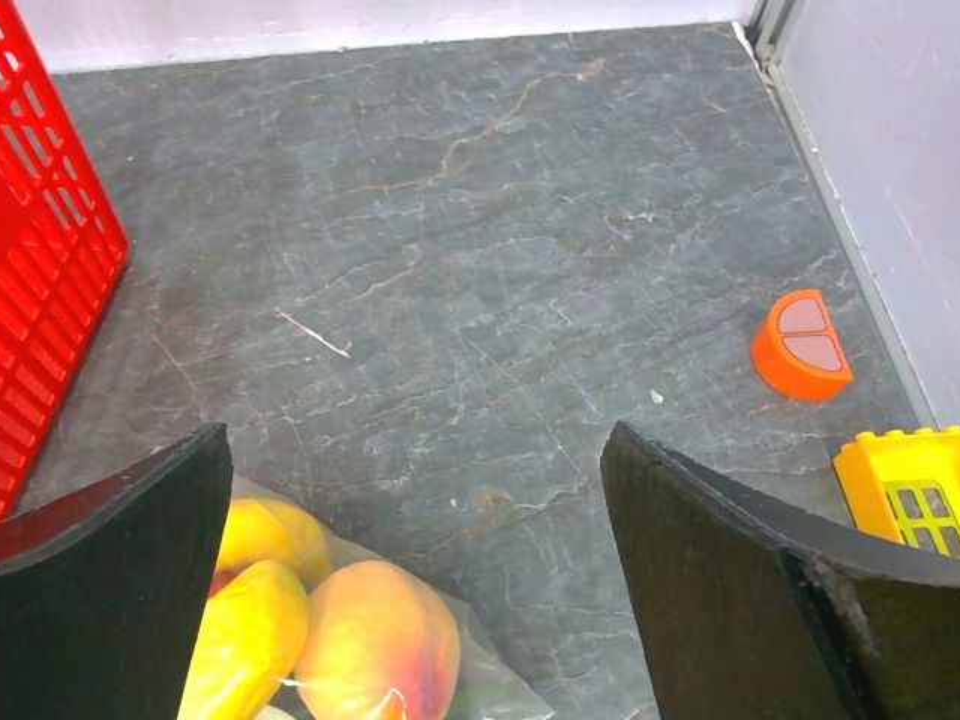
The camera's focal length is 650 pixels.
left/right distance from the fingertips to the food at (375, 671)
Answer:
left: 0.017 meters
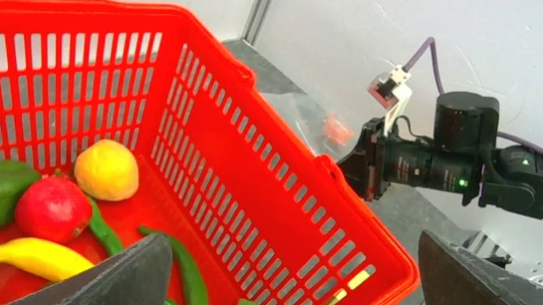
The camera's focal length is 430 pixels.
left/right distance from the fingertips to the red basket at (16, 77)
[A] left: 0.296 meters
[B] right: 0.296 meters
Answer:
[A]
